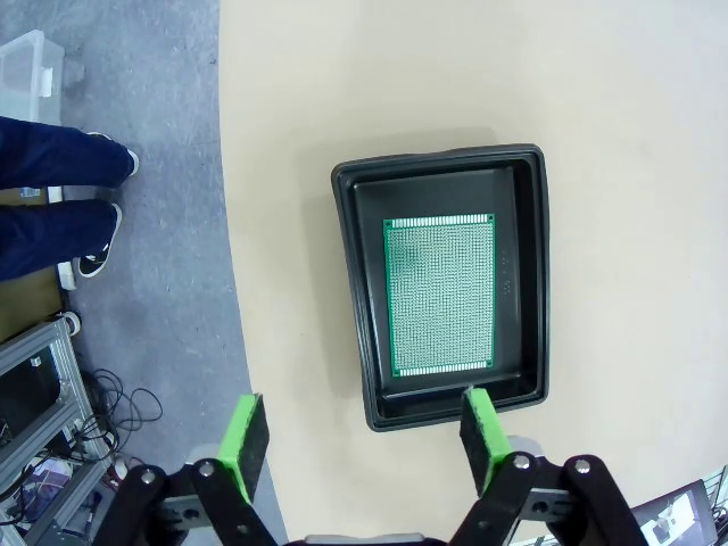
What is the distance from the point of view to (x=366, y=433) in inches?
12.75

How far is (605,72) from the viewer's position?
254 mm

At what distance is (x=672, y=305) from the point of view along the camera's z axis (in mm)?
303

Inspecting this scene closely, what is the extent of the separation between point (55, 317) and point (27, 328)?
0.429 ft

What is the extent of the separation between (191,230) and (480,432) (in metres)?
1.162

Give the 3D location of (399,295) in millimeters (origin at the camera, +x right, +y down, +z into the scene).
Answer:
(25, 12, 291)

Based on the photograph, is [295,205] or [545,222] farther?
[295,205]

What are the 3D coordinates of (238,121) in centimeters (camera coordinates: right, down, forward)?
(-8.7, -10.9, 26.1)

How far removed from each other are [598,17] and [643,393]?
0.342m

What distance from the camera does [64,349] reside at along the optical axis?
1.065 m

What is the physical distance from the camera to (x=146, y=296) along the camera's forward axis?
46.15 inches

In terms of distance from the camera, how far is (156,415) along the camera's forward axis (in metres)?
1.293

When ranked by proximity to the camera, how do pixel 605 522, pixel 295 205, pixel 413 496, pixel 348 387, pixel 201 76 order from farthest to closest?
pixel 201 76 → pixel 413 496 → pixel 348 387 → pixel 295 205 → pixel 605 522

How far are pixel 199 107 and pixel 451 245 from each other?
103.0 cm

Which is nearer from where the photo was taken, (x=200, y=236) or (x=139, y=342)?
(x=200, y=236)

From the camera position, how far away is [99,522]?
1367 mm

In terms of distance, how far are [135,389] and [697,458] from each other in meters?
1.540

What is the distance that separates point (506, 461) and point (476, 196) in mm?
211

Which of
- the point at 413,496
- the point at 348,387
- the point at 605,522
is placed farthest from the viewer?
the point at 413,496

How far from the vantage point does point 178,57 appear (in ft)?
3.252

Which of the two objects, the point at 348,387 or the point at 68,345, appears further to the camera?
the point at 68,345

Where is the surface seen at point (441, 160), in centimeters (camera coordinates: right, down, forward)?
(4.8, -7.3, 24.7)

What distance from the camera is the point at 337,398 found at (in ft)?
1.032
